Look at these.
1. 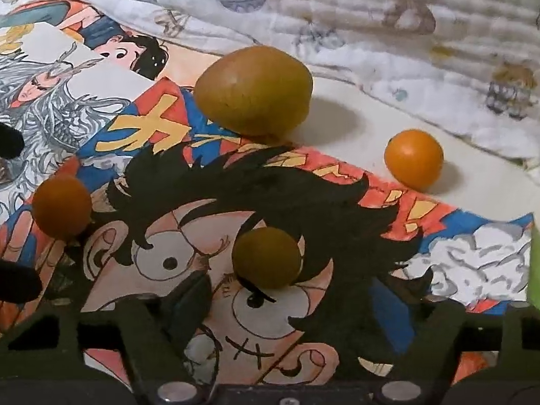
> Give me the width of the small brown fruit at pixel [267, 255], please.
about 3.1 cm
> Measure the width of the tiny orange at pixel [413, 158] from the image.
about 3.6 cm
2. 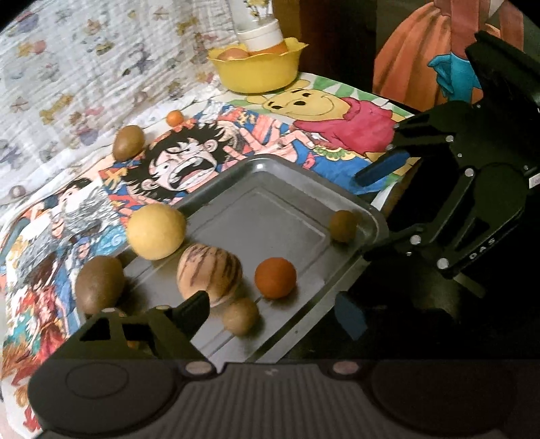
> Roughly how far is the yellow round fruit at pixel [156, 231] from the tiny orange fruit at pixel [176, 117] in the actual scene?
about 30.3 cm
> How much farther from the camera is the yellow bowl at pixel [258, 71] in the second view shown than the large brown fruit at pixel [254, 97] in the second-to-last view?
20.0 cm
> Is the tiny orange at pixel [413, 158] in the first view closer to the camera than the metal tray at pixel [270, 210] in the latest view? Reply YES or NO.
YES
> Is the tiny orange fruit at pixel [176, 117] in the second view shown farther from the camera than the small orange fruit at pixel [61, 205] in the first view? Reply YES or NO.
YES
